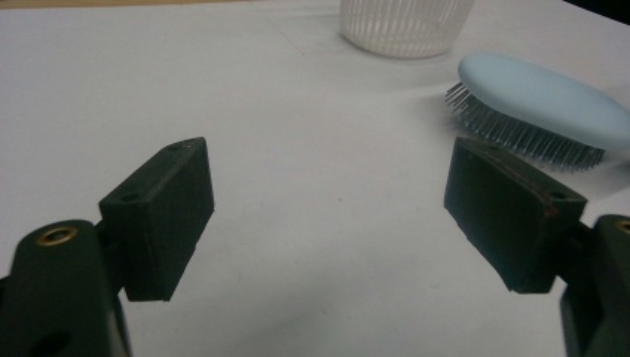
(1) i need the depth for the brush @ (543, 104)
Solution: 198 millimeters
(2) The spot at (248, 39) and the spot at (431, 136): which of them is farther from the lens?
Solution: the spot at (248, 39)
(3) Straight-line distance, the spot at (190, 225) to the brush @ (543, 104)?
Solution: 214 millimeters
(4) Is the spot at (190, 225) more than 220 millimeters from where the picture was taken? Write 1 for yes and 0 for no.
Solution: 0
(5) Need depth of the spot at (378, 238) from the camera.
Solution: 161 millimeters
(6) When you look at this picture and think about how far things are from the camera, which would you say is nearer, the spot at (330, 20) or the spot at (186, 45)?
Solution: the spot at (186, 45)
